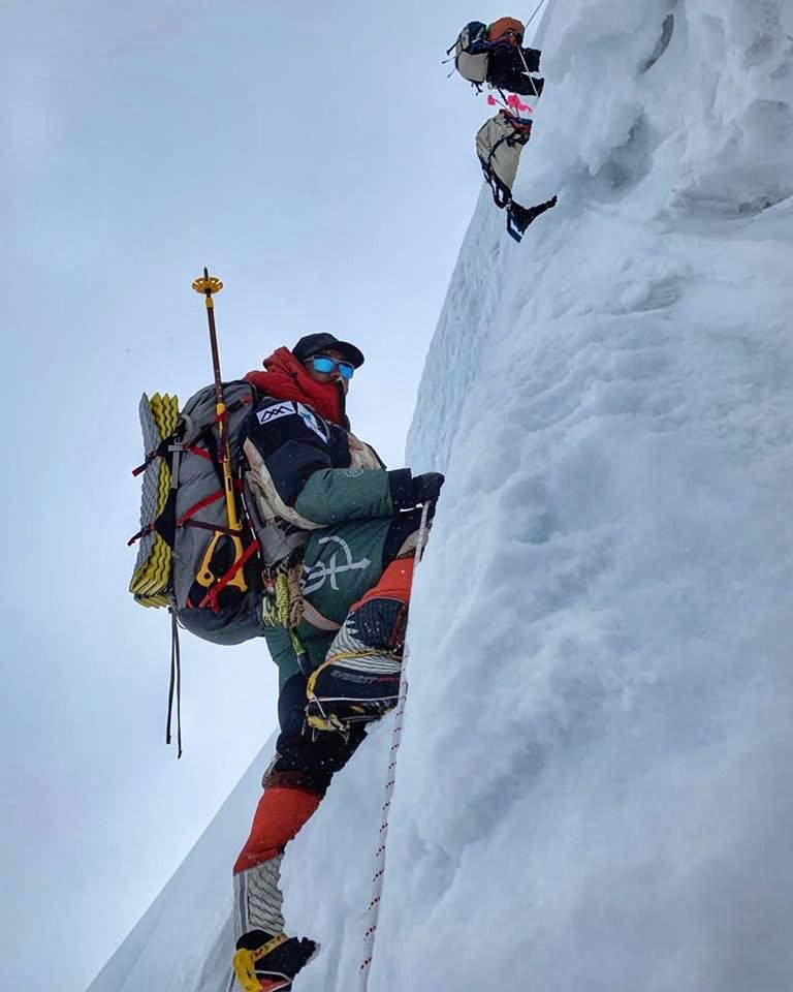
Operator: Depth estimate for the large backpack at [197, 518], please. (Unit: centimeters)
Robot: Close to 285.1 centimeters.
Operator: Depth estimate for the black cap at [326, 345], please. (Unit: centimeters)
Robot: Close to 315.2 centimeters.
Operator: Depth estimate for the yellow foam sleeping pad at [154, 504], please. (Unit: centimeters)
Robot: Close to 290.2 centimeters.
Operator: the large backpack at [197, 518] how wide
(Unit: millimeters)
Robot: Something like 278 millimeters.
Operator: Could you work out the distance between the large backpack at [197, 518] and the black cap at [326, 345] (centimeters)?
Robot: I'd say 64.8 centimeters.
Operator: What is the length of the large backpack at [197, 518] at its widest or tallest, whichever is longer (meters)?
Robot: It's about 0.615 meters long.
